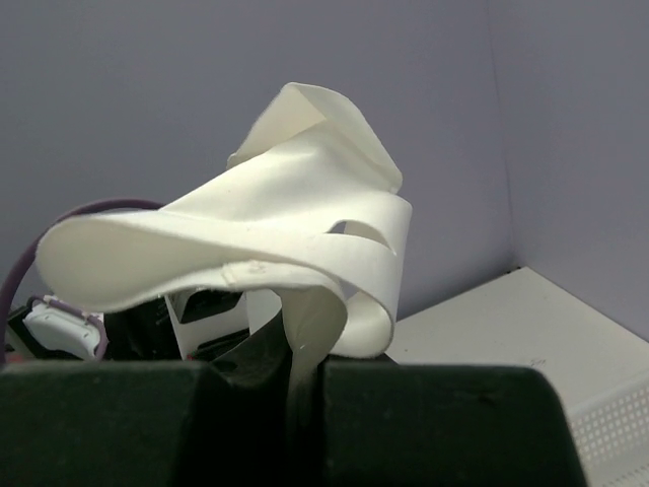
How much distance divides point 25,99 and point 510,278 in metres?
0.993

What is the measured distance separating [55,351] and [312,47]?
1.991 ft

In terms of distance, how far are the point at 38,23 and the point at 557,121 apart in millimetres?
847

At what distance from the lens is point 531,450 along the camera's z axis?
1.16 inches

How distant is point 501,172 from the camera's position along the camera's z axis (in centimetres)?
88.9

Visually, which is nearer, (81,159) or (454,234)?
(81,159)

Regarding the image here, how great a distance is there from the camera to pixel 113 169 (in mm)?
684

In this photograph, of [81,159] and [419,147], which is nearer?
[81,159]

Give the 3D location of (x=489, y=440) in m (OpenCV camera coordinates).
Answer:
(0.012, 0.015, 0.030)

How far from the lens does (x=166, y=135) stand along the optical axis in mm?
686

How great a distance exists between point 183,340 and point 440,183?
71.1 cm

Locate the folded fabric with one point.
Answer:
(255,233)

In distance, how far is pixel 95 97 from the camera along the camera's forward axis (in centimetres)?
63.8

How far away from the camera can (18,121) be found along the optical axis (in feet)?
2.041

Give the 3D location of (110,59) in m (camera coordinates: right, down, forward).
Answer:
(-0.352, -0.288, 0.624)

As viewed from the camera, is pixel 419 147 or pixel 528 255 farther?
pixel 528 255

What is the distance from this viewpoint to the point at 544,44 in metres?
0.659

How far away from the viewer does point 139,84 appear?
64.7 cm
